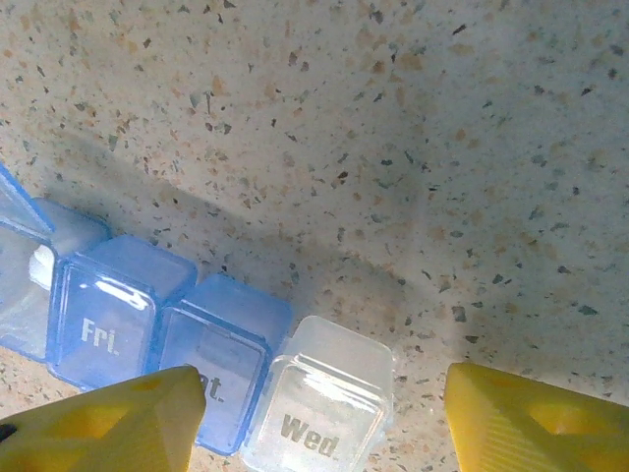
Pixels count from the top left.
**From the camera, how far is the point at (57, 29) in centimeters? Round it.**
10 cm

**I'm checking: the point at (536, 220) further than 6 cm from the camera? Answer yes or no.**
Yes

**How far does the point at (227, 29) lie from the point of view of this shot in centimeters? Round it.**
9 cm

**How far from the camera would you say the point at (532, 391) is in centimeters? Round it.**
7 cm

**Judging from the image, how far is the point at (77, 417) from the point at (227, 29) in centimeters? Round it.**
8 cm

**What's the distance between the point at (536, 220) and the point at (532, 391) in centimeters? Round it.**
4 cm

**Under 11 cm from the camera, the point at (77, 417)? Answer yes or no.**
Yes

